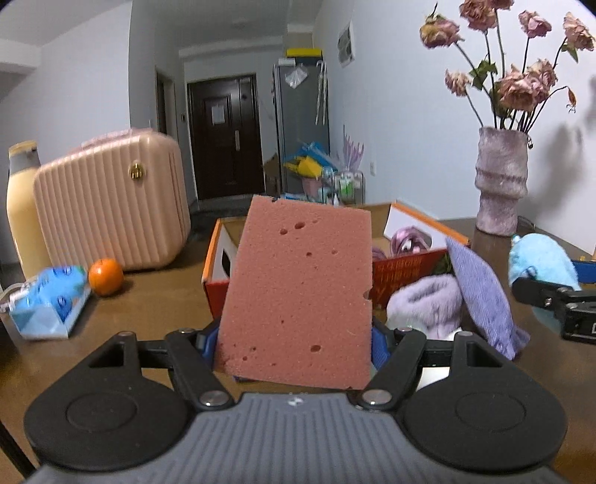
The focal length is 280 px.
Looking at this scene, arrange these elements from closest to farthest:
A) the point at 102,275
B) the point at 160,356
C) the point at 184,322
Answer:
the point at 160,356
the point at 184,322
the point at 102,275

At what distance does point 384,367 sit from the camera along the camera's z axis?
0.247 feet

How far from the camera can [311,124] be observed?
2.785 meters

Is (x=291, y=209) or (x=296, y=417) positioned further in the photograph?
(x=291, y=209)

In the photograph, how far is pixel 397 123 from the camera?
1.369 m

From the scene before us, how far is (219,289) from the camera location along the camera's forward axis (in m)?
0.265

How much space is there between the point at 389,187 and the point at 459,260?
1.473 m

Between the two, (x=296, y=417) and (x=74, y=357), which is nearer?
(x=296, y=417)

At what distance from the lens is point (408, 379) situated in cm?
6.7

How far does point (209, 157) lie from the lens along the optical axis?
4397mm

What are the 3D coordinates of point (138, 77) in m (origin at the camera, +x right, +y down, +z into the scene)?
(-1.630, -1.769, 2.127)

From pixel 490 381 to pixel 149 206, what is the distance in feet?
1.520

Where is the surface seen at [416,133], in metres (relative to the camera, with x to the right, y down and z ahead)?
(0.585, -0.567, 1.194)

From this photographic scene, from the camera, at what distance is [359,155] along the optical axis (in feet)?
6.631

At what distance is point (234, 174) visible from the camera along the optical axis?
458.2 centimetres

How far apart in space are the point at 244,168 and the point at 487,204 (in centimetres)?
444.0

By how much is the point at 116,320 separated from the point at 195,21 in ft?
12.762

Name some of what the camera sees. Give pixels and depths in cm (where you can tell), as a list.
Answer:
- pink suitcase (108, 201): 38.3 cm
- purple cloth (480, 293): 21.9 cm
- orange cardboard box (218, 256)
- pink sponge (298, 293): 12.5 cm
- blue wipes pack (48, 302)
- lilac fuzzy sock (425, 302): 23.5 cm
